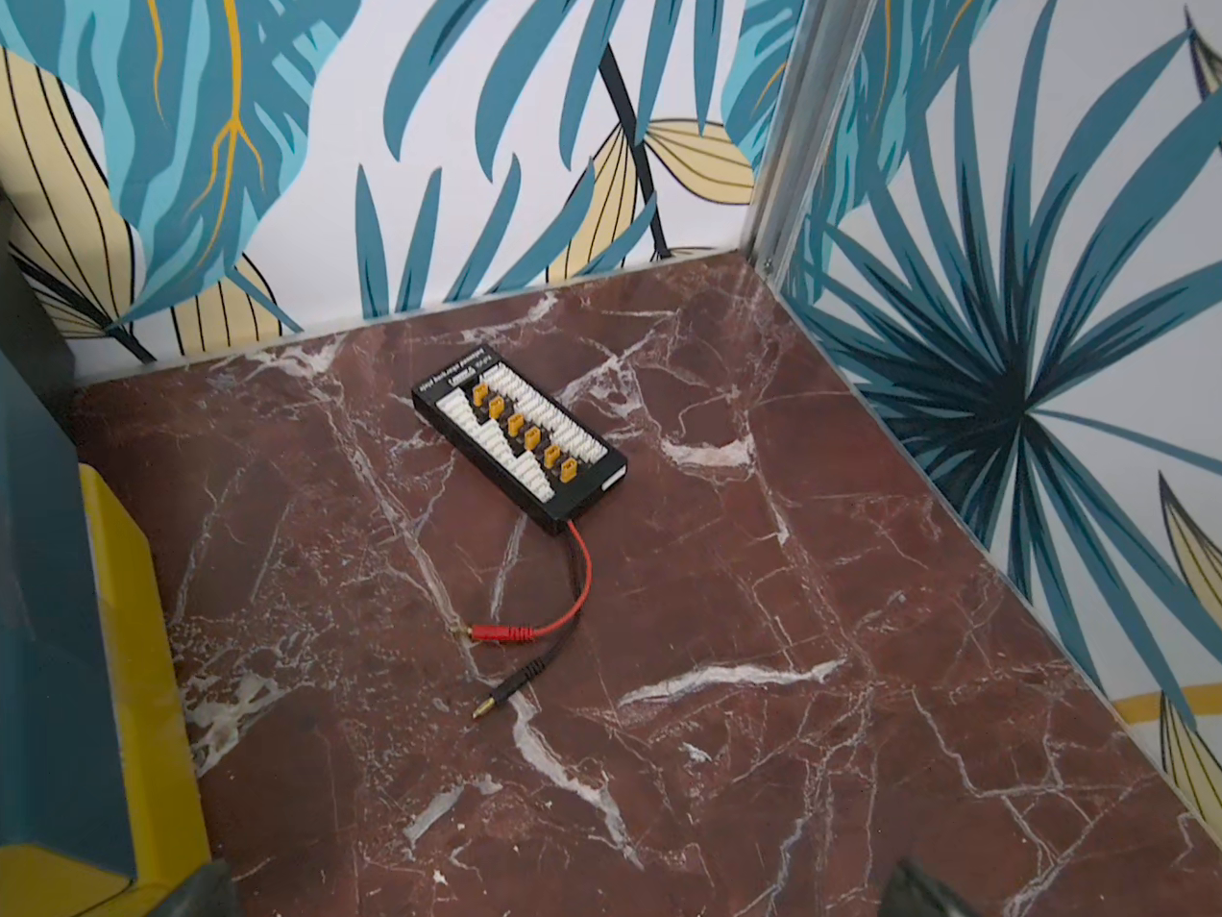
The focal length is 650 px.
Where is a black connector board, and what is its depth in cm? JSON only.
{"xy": [553, 466], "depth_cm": 41.5}
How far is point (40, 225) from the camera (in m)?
0.417
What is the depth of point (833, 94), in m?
0.495
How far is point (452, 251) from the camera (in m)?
0.524
